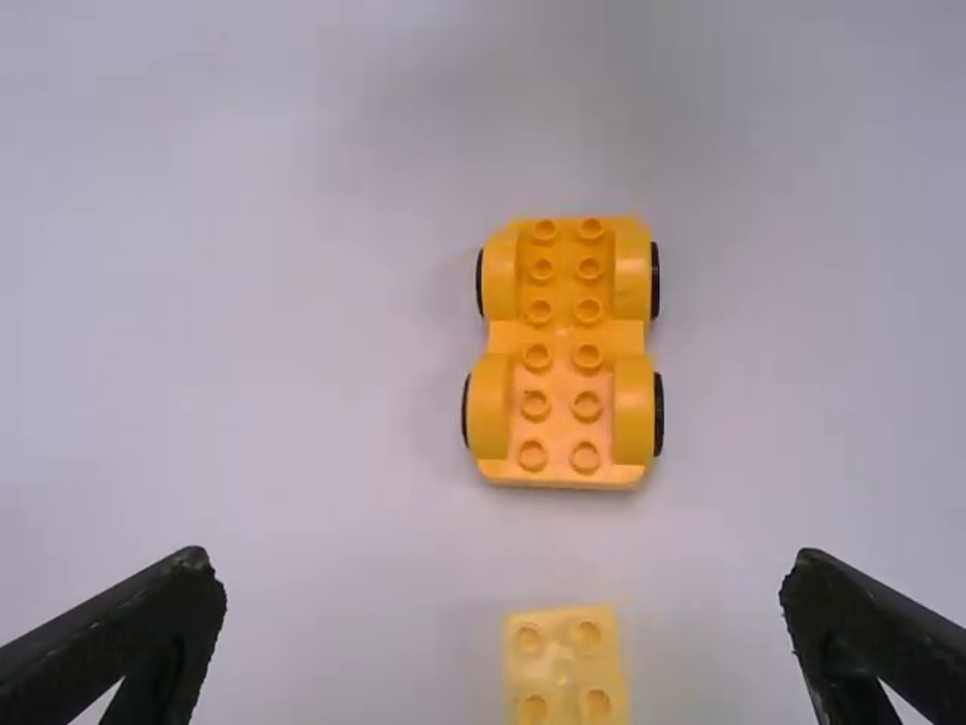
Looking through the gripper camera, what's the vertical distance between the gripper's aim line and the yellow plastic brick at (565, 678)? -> Down 6.8 centimeters.
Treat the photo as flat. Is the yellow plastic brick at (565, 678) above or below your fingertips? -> Below.
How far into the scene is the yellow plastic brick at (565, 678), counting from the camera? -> 15.4 centimeters.
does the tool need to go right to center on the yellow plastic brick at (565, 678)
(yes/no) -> Yes.
